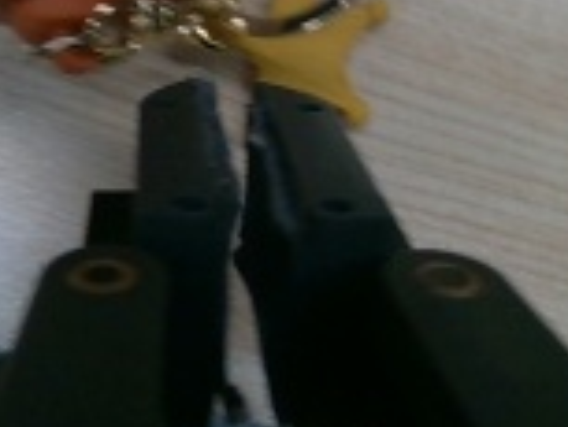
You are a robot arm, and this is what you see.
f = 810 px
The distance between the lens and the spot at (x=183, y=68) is 11.5 centimeters.
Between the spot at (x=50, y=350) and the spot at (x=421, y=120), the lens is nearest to the spot at (x=50, y=350).
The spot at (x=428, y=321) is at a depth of 7.1 centimeters.
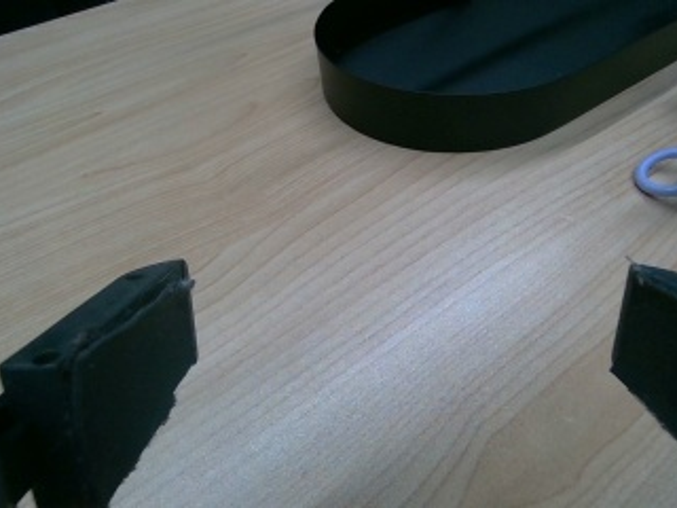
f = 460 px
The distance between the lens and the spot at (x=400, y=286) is 17.1 centimeters.
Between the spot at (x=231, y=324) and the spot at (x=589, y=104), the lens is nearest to the spot at (x=231, y=324).
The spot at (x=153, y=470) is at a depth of 13.8 centimeters.
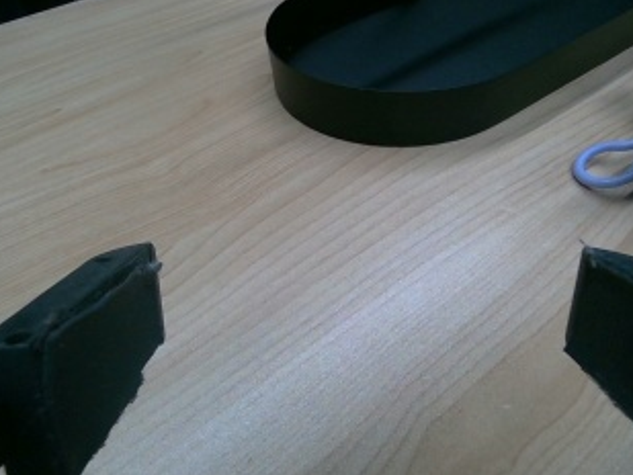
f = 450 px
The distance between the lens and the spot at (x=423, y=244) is 17.9 centimeters.
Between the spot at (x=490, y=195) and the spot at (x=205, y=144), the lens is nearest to the spot at (x=490, y=195).
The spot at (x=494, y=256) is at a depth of 17.2 centimeters.
